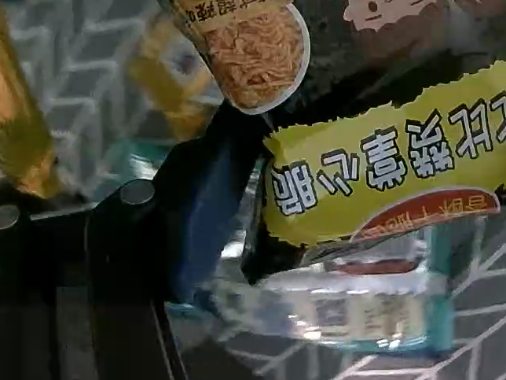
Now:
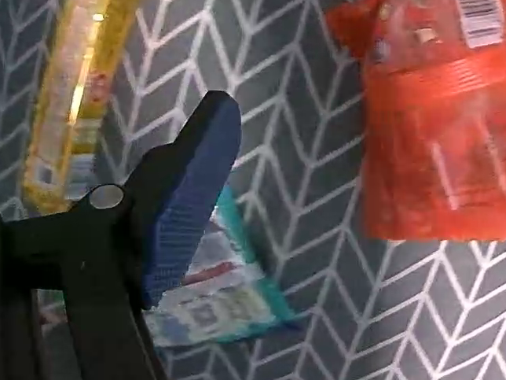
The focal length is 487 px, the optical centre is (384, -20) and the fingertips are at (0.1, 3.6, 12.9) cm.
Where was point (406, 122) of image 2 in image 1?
out of view
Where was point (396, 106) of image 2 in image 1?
out of view
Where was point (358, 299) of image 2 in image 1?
out of view
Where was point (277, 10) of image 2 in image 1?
out of view
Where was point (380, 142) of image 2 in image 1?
out of view
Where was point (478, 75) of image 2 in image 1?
out of view
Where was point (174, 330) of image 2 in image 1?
[278, 317]
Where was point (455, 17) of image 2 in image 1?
out of view
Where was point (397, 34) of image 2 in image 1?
out of view
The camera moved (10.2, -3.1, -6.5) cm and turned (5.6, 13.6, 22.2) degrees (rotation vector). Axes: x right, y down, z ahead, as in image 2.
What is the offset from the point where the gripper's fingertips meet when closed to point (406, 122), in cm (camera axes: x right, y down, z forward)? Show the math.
Same point in image 1: out of view, so can't triangulate
Depth by eye ≈ 21.0 cm
Right of the camera ≈ 1.0 cm
Down from the camera ≈ 6.3 cm
Offset = (right, down, depth) - fingertips = (1.0, 6.3, 21.0) - (0.1, 3.6, 12.9) = (0.9, 2.7, 8.1) cm
Between the fingers? no
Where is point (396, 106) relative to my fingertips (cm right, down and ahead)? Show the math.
Same point in image 1: out of view, so can't triangulate
Depth by eye ≈ 21.2 cm
Right of the camera = (x - centre x) * depth / focal length = (396 - 384) * 21.2 / 487 = 0.5 cm
Down from the camera = (y - centre y) * depth / focal length = (106 - (-20)) * 21.2 / 487 = 5.5 cm
Offset = (right, down, depth) - fingertips = (0.5, 5.5, 21.2) - (0.1, 3.6, 12.9) = (0.4, 1.9, 8.3) cm
Between the fingers? no
